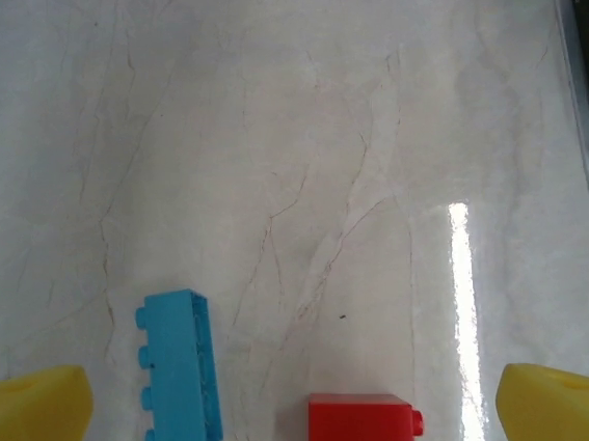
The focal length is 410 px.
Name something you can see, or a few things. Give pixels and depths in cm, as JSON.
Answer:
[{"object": "red brick", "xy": [363, 436], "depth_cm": 14.7}, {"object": "blue brick", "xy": [181, 376], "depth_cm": 15.4}]

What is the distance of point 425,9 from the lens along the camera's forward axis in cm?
24.1

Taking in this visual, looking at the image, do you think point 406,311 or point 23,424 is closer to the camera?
point 23,424

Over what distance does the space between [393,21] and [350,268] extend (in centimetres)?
14.8

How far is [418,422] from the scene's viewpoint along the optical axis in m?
0.152

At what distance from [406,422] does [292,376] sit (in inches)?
2.15

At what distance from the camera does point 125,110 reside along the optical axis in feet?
0.734

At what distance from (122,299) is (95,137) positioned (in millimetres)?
90

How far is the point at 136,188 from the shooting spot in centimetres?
21.0

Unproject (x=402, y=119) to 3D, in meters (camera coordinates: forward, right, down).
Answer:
(0.220, 0.058, -0.054)

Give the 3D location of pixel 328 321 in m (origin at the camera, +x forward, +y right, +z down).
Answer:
(0.189, 0.016, 0.047)

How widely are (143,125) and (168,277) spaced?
0.086 m

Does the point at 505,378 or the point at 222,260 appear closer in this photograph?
the point at 505,378

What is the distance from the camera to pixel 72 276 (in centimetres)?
19.7

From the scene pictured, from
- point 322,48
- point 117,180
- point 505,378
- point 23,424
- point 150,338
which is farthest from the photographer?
point 322,48

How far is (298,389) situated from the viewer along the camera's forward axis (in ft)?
0.593

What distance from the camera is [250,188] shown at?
0.209m

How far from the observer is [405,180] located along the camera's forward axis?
210 millimetres
